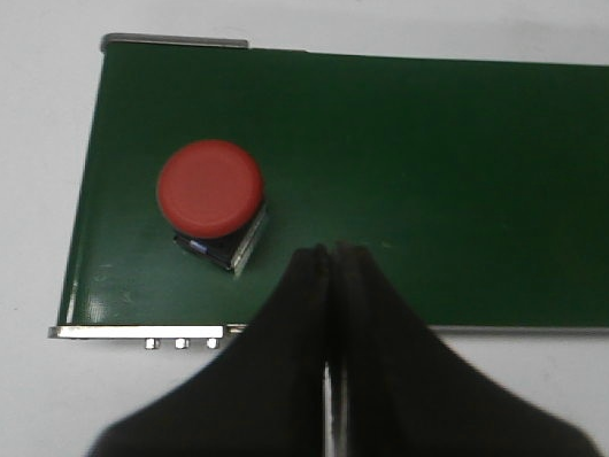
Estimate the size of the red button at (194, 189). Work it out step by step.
Physical size ≈ 4.1 cm
Edges: (157, 189), (262, 189)
Size in pixels = 262 − 157 = 105 px
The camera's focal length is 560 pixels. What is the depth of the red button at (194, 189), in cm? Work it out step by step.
Depth = focal length × physical size / size in pixels = 560 × 4.1 / 105 = 21.9 cm
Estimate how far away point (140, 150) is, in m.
0.289
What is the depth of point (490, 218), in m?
0.294
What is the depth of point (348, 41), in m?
0.403
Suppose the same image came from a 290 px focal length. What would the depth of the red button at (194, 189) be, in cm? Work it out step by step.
Depth = focal length × physical size / size in pixels = 290 × 4.1 / 105 = 11.3 cm
